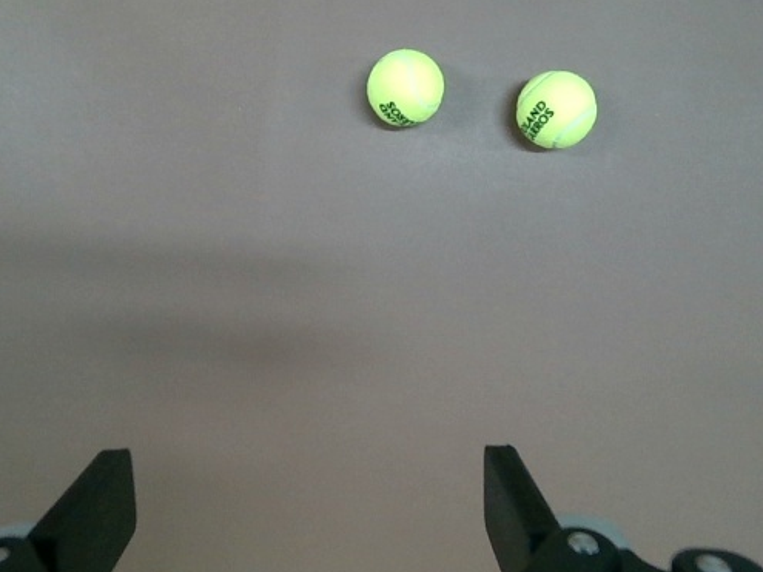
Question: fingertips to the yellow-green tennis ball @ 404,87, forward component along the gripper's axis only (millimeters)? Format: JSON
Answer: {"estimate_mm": 367}

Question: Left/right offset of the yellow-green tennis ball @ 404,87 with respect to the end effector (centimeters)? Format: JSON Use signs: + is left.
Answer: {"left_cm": -6.2}

